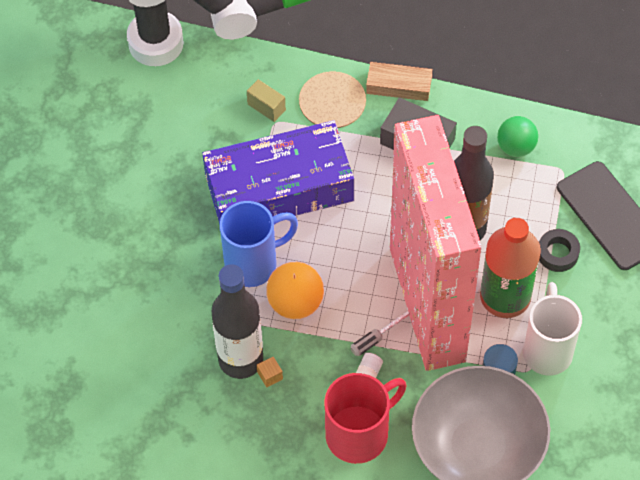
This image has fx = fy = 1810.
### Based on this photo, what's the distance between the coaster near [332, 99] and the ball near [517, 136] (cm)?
28

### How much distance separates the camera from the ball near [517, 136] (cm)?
248

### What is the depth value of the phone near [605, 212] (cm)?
247

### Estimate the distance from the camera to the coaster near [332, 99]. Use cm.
257

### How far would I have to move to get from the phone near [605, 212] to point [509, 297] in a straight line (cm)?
22

